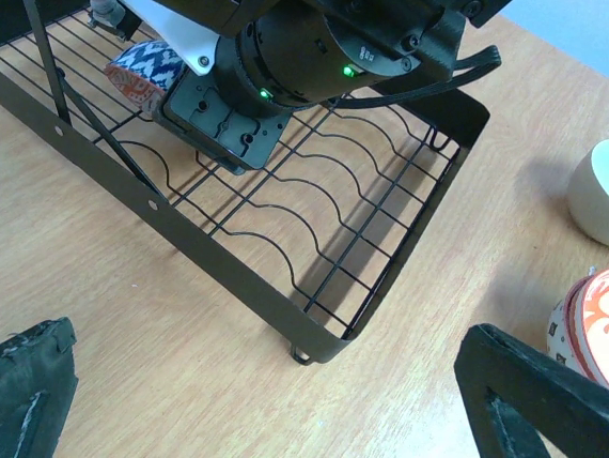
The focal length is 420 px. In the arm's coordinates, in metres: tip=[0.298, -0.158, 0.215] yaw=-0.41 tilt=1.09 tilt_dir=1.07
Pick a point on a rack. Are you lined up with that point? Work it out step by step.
Rack: pixel (311, 235)
Spot straight below the gripper: (209, 442)
Gap right in the image ≈ 0.071 m
Gap up in the image ≈ 0.155 m
Image right, in the arm's axes = (cos(yaw), sin(yaw)) = (cos(-0.41), sin(-0.41)) = (0.917, -0.399)
Image up, in the arm's axes = (-sin(yaw), cos(yaw)) = (0.399, 0.917)
Move = gap right · image right + gap up · image up = 0.071 · (0.917, -0.399) + 0.155 · (0.399, 0.917) = (0.127, 0.114) m
Target = tip + move = (0.298, -0.158) + (0.127, 0.114) = (0.425, -0.044) m
Length of the move = √(0.127² + 0.114²) = 0.171 m
Lined up (within 0.02 m)? 0.171 ≥ 0.02, so no
